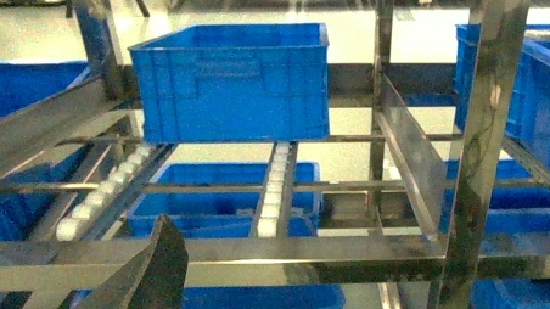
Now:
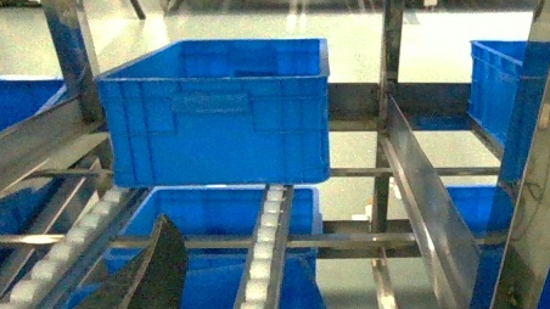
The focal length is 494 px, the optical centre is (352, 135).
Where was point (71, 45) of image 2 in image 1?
[96, 31]
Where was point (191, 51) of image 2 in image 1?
[204, 34]
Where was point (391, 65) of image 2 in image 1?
[383, 49]
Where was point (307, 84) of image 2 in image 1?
[310, 53]
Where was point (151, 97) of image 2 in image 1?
[176, 64]
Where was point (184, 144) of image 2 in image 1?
[204, 105]
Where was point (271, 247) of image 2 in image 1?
[281, 185]
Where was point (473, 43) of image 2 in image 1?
[458, 26]
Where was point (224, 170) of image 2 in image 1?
[238, 128]
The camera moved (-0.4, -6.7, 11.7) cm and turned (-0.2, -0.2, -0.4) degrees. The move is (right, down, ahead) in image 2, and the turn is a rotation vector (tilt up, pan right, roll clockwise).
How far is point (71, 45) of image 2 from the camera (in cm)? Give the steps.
Match in image 1: (96, 31)
Lens distortion: small
Without the rotation = (96, 31) rotated by (0.2, 0.2, 0.4) degrees = (99, 28)
Shift in x = 99 - 71 = 28 px
Pixels from centre = 99 - 352 = -253 px
Depth = (focal length * move right - pixels from centre * move ahead) / shift = (494 * (-0.4) - (-253) * 11.7) / 28 = (-197.6 - (-2960.1)) / 28 = 2762.5 / 28 = 98.7 cm
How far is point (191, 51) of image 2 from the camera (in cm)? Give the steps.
Match in image 1: (204, 34)
Lens distortion: small
Without the rotation = (204, 34) rotated by (0.2, 0.2, 0.4) degrees = (206, 31)
Shift in y = 31 - 51 = -20 px
Pixels from centre = 31 - 135 = -104 px
Depth = (focal length * move down - pixels from centre * move ahead) / shift = (494 * (-6.7) - (-104) * 11.7) / (-20) = (-3309.8 - (-1216.8)) / (-20) = -2093 / (-20) = 104.7 cm
